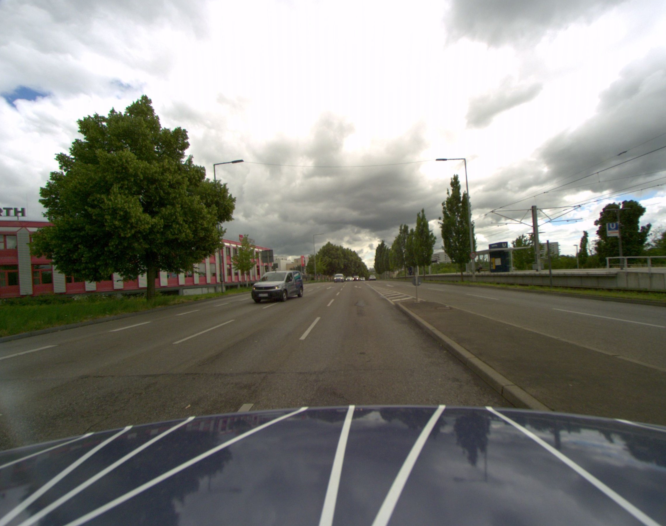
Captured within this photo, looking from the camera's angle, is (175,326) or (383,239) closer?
(175,326)

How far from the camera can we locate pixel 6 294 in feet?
88.5

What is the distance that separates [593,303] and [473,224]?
54.6 feet

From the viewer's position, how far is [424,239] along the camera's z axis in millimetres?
35389

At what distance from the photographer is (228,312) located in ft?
40.3

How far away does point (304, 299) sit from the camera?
17.1 metres

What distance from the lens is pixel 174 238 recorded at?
1479 cm

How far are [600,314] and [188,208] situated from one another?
61.2 ft

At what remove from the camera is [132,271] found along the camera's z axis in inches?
663

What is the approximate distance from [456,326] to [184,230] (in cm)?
1439

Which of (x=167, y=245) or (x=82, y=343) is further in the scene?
(x=167, y=245)

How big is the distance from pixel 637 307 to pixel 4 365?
58.4 feet

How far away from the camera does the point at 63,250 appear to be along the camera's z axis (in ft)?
45.0

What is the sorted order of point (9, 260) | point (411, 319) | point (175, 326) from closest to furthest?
point (411, 319), point (175, 326), point (9, 260)

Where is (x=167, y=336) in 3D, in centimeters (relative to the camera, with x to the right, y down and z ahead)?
(-468, 213, 798)

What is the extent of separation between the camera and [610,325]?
645cm

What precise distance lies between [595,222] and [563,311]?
153 ft

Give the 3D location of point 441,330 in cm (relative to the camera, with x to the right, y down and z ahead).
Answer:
(270, 166, 629)

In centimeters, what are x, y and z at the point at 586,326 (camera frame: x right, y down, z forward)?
(679, 169, 655)

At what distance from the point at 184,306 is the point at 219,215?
6.31 m

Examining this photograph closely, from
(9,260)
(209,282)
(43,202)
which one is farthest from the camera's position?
(209,282)

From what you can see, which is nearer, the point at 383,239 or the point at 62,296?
the point at 62,296

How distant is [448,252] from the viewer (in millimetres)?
25371
